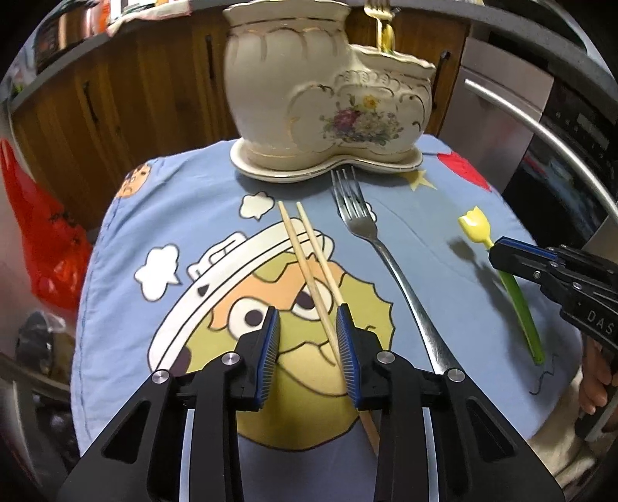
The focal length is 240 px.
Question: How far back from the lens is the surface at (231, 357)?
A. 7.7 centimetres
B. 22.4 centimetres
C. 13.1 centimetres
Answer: A.

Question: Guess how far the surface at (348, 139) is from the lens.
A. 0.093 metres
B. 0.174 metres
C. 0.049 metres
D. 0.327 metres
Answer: B.

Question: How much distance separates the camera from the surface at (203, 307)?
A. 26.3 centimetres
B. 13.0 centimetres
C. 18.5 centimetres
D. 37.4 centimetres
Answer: B.

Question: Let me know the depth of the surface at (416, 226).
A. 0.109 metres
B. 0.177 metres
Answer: B.

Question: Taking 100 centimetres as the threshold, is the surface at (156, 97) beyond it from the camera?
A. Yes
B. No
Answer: B.

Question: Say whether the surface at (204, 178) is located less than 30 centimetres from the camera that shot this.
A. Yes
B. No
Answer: A.

